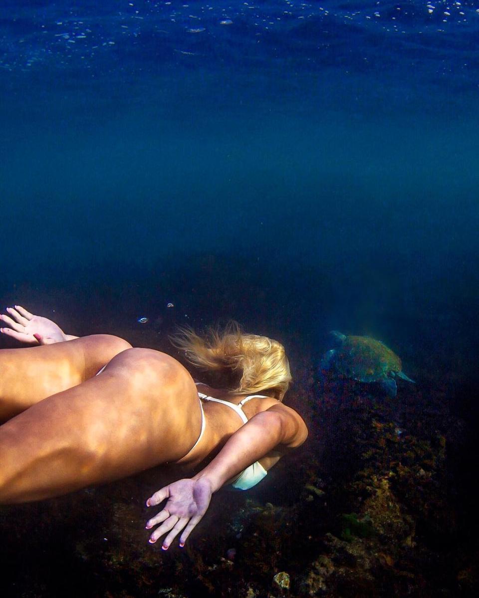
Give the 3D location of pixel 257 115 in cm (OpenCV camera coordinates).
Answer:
(184, -1901, 3909)

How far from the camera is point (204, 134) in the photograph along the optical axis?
173ft

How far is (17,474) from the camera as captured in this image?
2137 millimetres

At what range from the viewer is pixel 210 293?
14.4m

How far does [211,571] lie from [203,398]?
166 cm

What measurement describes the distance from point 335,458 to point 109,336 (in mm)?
3781

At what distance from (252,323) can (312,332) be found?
81.6 inches

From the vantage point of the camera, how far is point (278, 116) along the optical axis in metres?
39.1

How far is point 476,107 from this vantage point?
31.4m

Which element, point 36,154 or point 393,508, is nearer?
point 393,508

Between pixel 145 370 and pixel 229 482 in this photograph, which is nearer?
pixel 145 370

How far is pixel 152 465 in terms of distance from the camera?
300 cm

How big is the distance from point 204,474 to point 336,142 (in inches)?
2705

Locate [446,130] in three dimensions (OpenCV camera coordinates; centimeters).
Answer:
(2518, -2048, 4575)

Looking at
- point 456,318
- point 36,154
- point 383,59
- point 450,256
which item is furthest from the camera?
point 36,154

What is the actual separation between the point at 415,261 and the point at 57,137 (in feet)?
149

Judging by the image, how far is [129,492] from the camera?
4836mm

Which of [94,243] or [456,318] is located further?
[94,243]

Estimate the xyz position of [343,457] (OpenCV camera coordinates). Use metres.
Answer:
(1.47, 2.25, 5.33)

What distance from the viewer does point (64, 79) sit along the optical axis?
76.9ft

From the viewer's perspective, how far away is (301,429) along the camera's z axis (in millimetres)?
4000

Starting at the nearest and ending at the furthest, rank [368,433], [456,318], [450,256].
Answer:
[368,433]
[456,318]
[450,256]

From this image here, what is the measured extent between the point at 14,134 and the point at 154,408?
163ft
